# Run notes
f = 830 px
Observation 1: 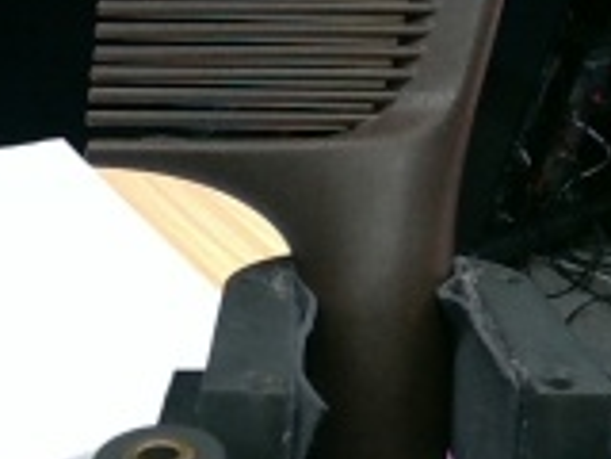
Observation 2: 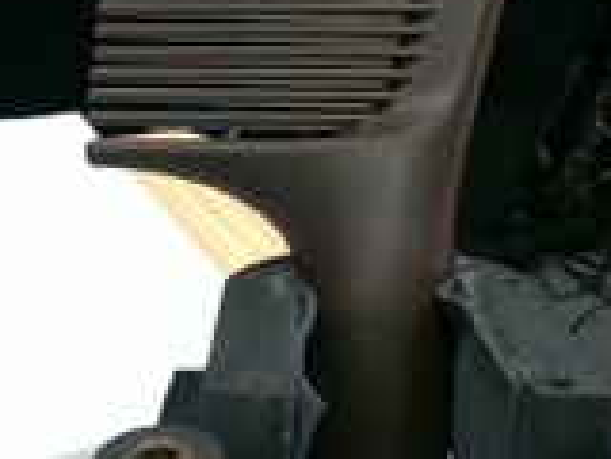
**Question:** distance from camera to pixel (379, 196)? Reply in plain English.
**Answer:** Seen from the camera, pixel (379, 196) lies at a depth of 8.5cm.

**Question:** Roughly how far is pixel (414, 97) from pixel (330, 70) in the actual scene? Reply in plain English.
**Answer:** Measured point to point, pixel (414, 97) and pixel (330, 70) are 0.9cm apart.

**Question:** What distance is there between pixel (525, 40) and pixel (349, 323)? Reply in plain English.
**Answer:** Pixel (349, 323) lies at a distance from pixel (525, 40) of about 165.6cm.

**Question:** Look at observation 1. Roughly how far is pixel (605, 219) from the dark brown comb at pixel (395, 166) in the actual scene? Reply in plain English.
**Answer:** In the real scene, pixel (605, 219) and the dark brown comb at pixel (395, 166) are separated by 209.2cm, point to point.

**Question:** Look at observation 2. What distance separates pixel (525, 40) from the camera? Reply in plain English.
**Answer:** In camera coordinates, pixel (525, 40) has a depth of 164.3cm.

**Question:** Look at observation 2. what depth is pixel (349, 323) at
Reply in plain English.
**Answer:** Pixel (349, 323) lies at roughly 8.7cm from the camera.

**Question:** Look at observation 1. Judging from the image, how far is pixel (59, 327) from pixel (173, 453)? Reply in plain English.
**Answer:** Pixel (59, 327) and pixel (173, 453) sit about 33.7cm from each other.

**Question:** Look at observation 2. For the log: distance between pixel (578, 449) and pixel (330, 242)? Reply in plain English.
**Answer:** Pixel (578, 449) and pixel (330, 242) are 3.2cm apart.

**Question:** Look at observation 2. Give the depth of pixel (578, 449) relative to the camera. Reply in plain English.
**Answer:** Relative to the camera, pixel (578, 449) sits at a depth of 7.1cm.

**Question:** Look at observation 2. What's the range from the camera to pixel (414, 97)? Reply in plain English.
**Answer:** Seen from the camera, pixel (414, 97) lies at a depth of 8.6cm.

